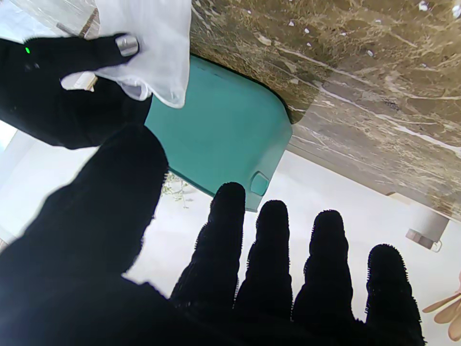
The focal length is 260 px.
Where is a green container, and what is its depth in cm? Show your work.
Pixel: (223, 136)
Edges: (192, 184), (241, 76)
Span in the image = sqrt((241 - 192)^2 + (184 - 76)^2) = 119 px
Physical span: about 14.6 cm
Distance from the camera = focal length * physical span / span in the image = 260 * 14.6 / 119 = 31.9 cm
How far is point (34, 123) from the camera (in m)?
0.198
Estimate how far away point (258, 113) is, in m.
0.317
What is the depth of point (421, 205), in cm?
52.5
